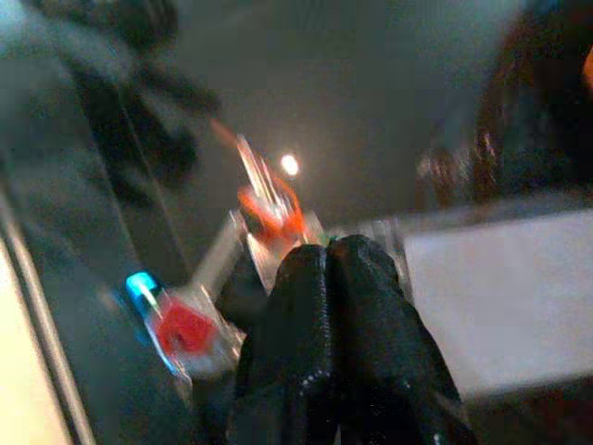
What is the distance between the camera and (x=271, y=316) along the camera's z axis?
69mm

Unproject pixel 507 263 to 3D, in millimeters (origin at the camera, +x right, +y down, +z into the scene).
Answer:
(62, 13, 108)

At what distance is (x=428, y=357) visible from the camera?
6.1cm

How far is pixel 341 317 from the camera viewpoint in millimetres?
67

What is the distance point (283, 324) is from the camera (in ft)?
0.212

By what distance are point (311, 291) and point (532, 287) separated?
76 mm

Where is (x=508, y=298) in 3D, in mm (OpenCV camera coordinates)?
(62, 23, 107)

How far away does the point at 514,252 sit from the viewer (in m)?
0.109

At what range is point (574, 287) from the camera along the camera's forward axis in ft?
0.350

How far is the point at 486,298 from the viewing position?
0.107 metres

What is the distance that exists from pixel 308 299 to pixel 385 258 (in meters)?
0.029

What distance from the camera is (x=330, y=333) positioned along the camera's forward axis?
0.061 metres

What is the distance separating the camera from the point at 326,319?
0.063 metres

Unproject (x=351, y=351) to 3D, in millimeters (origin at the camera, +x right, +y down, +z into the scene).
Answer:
(9, 21, 60)
